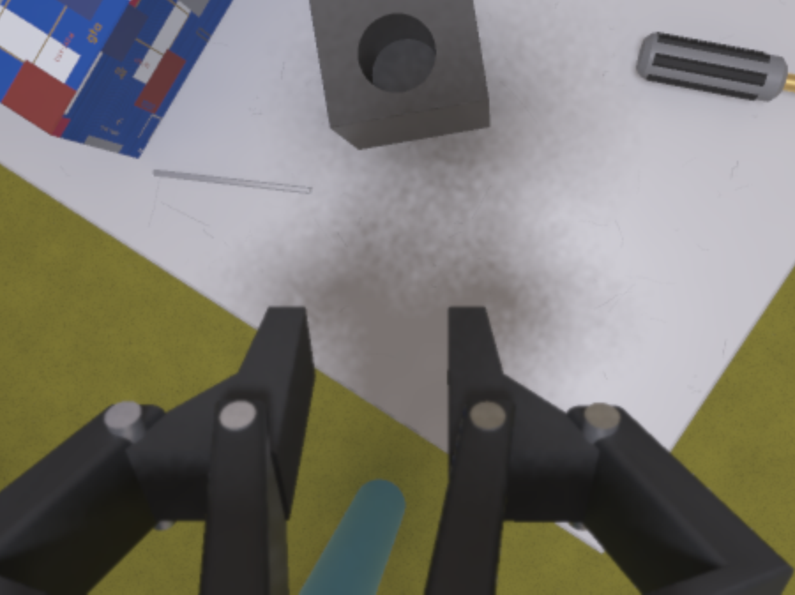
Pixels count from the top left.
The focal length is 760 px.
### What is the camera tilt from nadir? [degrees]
~8 deg

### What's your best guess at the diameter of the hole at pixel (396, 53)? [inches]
~1.3 inches

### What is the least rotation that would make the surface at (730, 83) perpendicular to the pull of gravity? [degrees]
~52 deg

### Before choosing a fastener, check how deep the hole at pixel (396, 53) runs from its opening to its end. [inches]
~1.5 inches

